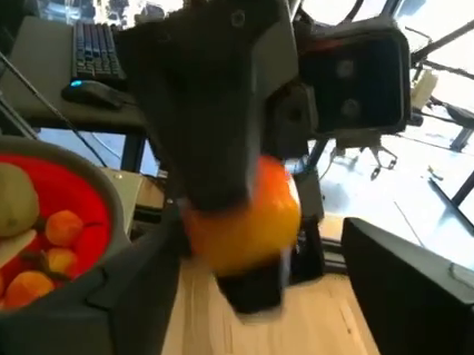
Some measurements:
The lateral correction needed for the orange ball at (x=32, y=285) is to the left.
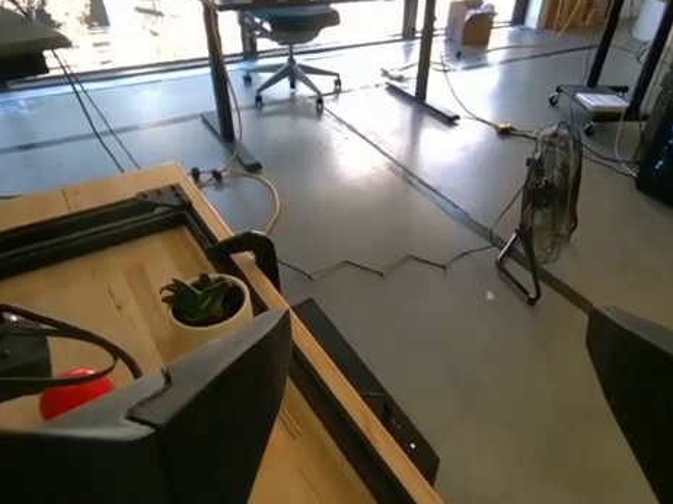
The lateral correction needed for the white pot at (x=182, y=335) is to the left.
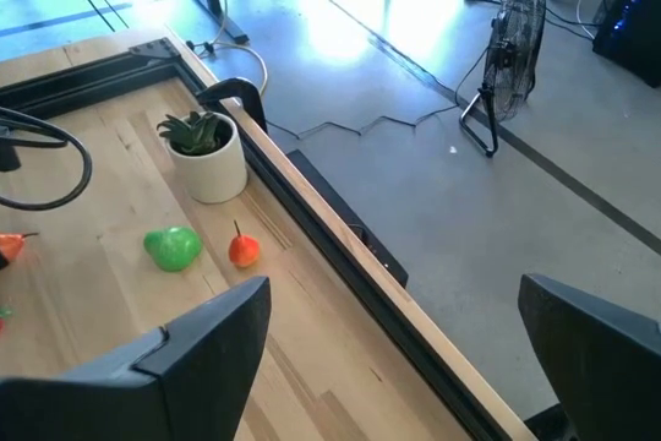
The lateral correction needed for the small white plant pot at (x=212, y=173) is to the left.
